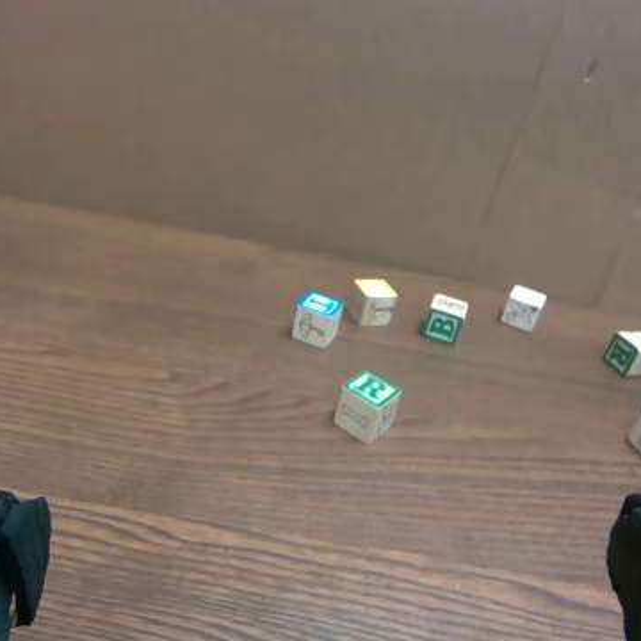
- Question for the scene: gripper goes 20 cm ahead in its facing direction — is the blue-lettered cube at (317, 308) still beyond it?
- Yes.
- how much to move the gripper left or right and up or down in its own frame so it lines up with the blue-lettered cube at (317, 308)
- Right 0.9 cm; down 11.6 cm.
